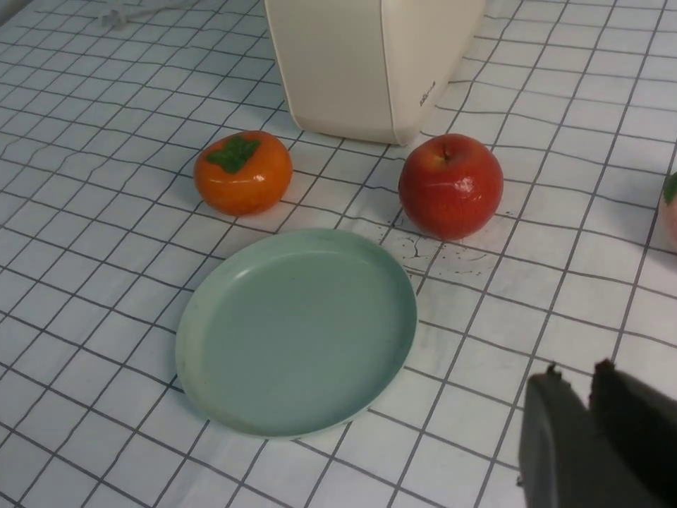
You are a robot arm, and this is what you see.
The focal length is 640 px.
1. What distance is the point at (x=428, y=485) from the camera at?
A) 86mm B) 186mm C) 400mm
C
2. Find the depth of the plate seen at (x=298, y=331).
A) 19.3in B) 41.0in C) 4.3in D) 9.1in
A
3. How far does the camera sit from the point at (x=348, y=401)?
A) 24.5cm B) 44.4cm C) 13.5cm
B
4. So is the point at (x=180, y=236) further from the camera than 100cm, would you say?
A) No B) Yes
A
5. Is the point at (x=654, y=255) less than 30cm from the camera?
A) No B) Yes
A
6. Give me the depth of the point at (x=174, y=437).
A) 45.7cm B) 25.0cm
A
